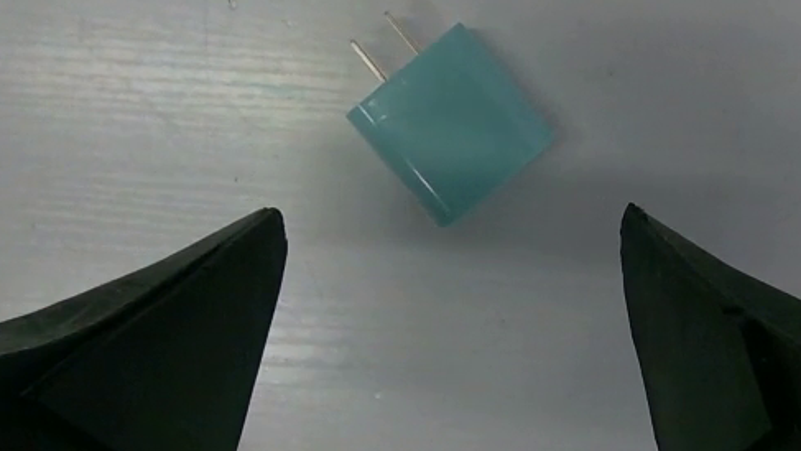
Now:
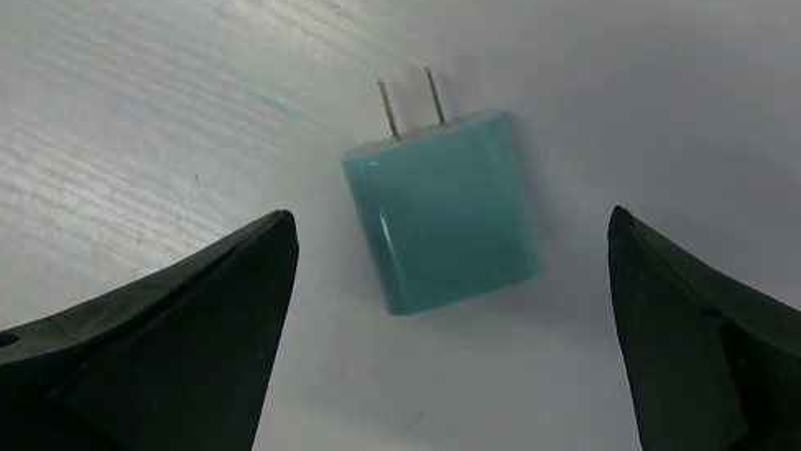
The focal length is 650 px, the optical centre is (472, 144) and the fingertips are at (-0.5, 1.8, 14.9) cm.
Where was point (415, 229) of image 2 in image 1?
[430, 149]
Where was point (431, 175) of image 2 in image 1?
[422, 91]
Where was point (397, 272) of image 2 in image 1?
[431, 191]
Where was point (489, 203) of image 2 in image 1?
[480, 101]
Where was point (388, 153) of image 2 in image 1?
[380, 86]
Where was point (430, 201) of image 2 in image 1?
[430, 115]
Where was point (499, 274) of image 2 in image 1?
[513, 158]
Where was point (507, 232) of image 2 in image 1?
[505, 121]
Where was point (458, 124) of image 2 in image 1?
[427, 46]
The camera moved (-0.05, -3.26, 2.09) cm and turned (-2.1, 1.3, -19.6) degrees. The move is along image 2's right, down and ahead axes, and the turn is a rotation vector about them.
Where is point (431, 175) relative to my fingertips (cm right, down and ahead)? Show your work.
In image 1: (422, 91)
Lens distortion: small
Without the rotation = (422, 91) rotated by (2.1, -1.3, 19.6) degrees = (432, 51)
Disparity in y = 51 − 175 = -124 px
Pixels from centre = 51 − 144 = -93 px
Depth = (focal length × move down − pixels from centre × move ahead) ÷ disparity = (650 × (-3.26) − (-93) × 2.09) ÷ (-124) = (-2119 − (-194.37)) ÷ (-124) = -1924.63 ÷ (-124) = 15.5 cm
Right of the camera = (x − centre x) × depth ÷ focal length = (431 − 472) × 15.5 ÷ 650 = -1.0 cm
Down from the camera = (y − centre y) × depth ÷ focal length = (175 − 144) × 15.5 ÷ 650 = 0.7 cm
Offset = (right, down, depth) − fingertips = (-1.0, 0.7, 15.5) − (-0.5, 1.8, 14.9) = (-0.5, -1.1, 0.6) cm
Would closing now pinch that exact spot? maybe
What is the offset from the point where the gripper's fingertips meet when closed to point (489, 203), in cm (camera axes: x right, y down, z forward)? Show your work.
In image 1: (480, 101)
Lens distortion: small
Without the rotation = (480, 101) rotated by (2.1, -1.3, 19.6) degrees = (484, 80)
Disparity in y = 80 − 203 = -123 px
Pixels from centre = 80 − 144 = -64 px
Depth = (focal length × move down − pixels from centre × move ahead) ÷ disparity = (650 × (-3.26) − (-64) × 2.09) ÷ (-123) = (-2119 − (-133.76)) ÷ (-123) = -1985.24 ÷ (-123) = 16.1 cm
Right of the camera = (x − centre x) × depth ÷ focal length = (489 − 472) × 16.1 ÷ 650 = 0.4 cm
Down from the camera = (y − centre y) × depth ÷ focal length = (203 − 144) × 16.1 ÷ 650 = 1.5 cm
Offset = (right, down, depth) − fingertips = (0.4, 1.5, 16.1) − (-0.5, 1.8, 14.9) = (0.9, -0.3, 1.2) cm
Would closing now pinch that exact spot? maybe
